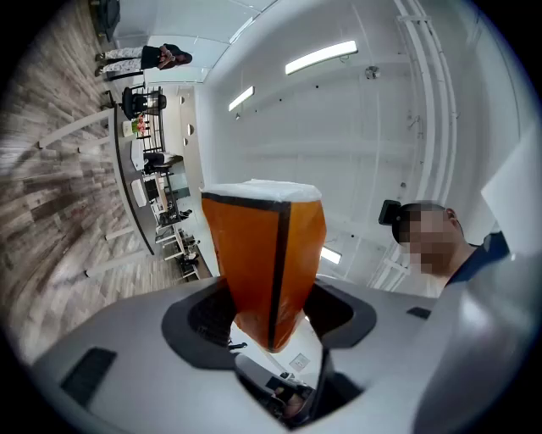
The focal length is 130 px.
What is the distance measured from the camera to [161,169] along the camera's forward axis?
9.806 ft

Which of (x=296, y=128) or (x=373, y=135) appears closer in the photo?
(x=373, y=135)

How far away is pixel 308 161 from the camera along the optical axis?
9.042 ft

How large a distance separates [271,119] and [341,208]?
2.96 meters

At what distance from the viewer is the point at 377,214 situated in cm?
196.2

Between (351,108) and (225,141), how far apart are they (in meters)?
4.17

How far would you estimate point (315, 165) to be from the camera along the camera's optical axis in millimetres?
2671

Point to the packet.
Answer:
[264,254]

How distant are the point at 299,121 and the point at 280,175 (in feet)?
4.85

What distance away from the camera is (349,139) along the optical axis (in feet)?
6.39

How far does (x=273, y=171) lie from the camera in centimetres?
370.5

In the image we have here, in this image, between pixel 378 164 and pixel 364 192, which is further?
pixel 364 192

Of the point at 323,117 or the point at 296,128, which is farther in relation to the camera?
the point at 296,128

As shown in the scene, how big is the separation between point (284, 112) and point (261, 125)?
984 millimetres

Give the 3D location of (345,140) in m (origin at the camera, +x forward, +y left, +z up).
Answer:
(1.997, -1.438, 1.394)

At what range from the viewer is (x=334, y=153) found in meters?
2.27

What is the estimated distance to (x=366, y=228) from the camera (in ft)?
7.16

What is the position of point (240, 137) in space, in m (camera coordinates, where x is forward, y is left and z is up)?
(4.269, 1.053, 2.843)
